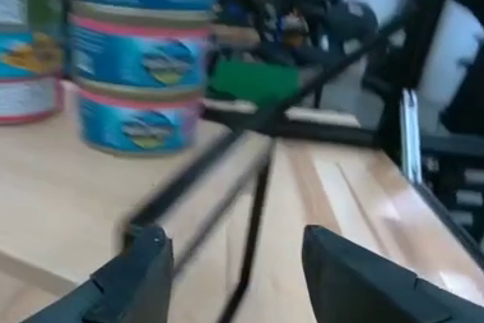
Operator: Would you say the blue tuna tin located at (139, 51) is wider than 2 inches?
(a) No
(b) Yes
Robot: (a)
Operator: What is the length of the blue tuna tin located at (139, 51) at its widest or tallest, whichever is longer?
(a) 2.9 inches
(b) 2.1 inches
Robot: (a)
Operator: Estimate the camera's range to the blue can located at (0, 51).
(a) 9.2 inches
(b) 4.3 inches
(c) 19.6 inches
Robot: (a)
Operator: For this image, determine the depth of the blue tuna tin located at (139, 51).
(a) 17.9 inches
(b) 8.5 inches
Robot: (b)
